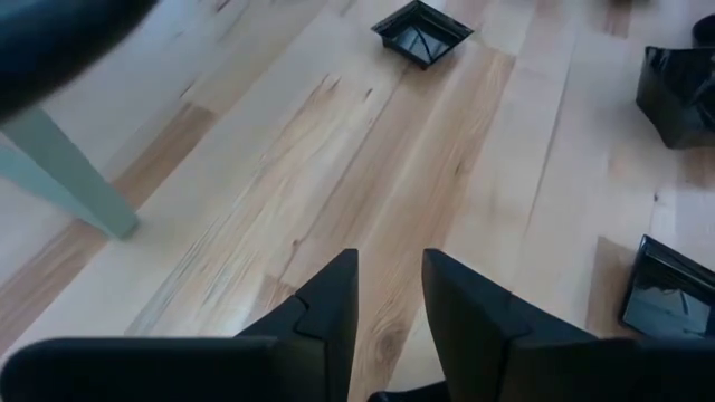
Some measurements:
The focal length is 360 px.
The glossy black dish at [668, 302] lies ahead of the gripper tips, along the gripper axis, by 7 cm.
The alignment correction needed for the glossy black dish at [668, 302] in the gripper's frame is 16 cm right and 6 cm down.
